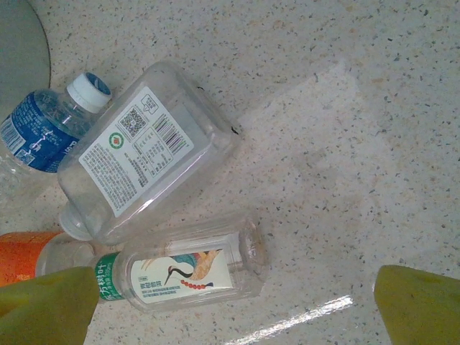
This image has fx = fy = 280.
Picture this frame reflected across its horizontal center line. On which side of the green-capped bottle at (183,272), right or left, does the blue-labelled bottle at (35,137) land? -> Left.
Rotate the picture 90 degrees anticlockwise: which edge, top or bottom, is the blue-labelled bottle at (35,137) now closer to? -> Bottom.
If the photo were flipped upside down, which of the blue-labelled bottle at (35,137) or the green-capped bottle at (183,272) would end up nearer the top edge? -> The green-capped bottle.
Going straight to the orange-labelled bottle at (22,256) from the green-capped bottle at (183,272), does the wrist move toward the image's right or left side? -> Left.
